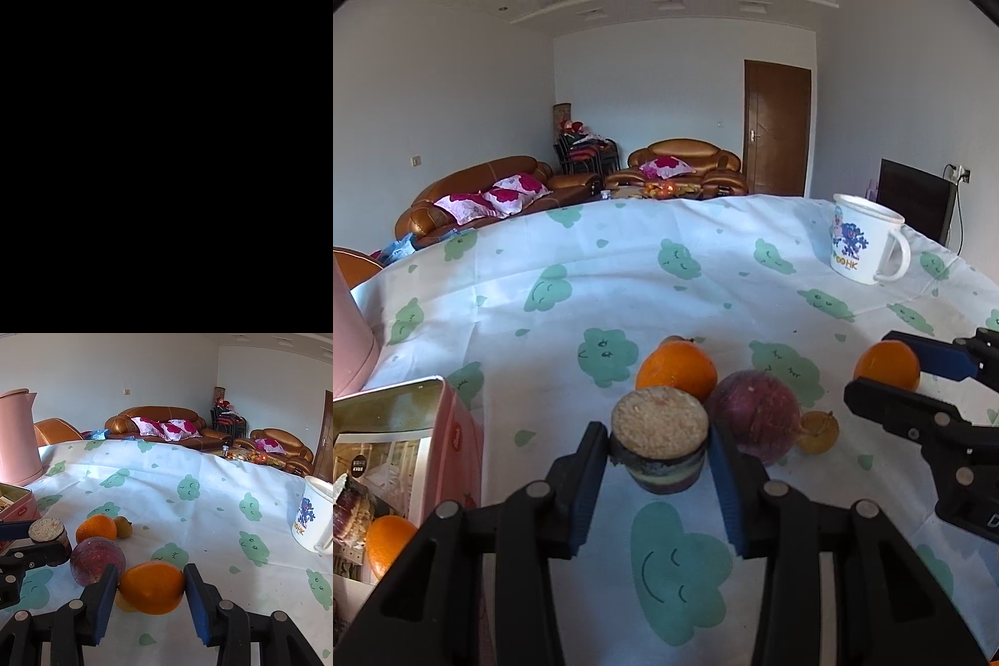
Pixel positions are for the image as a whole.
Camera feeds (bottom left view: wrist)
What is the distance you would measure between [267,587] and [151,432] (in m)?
2.40

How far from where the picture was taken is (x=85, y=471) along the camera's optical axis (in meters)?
0.39

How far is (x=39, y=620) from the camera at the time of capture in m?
0.05

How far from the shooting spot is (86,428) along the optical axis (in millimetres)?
2392

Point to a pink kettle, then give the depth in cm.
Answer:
[8,440], 28.5 cm

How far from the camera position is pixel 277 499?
31.9 centimetres

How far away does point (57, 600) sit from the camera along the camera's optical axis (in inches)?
5.35

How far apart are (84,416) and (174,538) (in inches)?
104.70

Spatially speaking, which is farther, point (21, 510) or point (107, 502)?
point (107, 502)

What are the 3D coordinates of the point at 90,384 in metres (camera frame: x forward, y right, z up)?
(2.149, -1.005, 1.643)

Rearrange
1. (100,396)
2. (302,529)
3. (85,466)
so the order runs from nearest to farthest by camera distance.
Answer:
(302,529), (85,466), (100,396)

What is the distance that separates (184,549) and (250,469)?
239mm

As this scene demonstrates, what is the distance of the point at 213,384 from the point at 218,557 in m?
4.75

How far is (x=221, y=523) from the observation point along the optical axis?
0.889ft

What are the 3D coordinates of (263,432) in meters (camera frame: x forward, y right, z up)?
(3.275, 1.955, 1.368)

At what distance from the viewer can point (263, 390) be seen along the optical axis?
10.542ft

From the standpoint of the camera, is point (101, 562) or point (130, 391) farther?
point (130, 391)

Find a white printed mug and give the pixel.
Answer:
(319,517)

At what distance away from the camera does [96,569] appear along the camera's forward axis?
0.14m
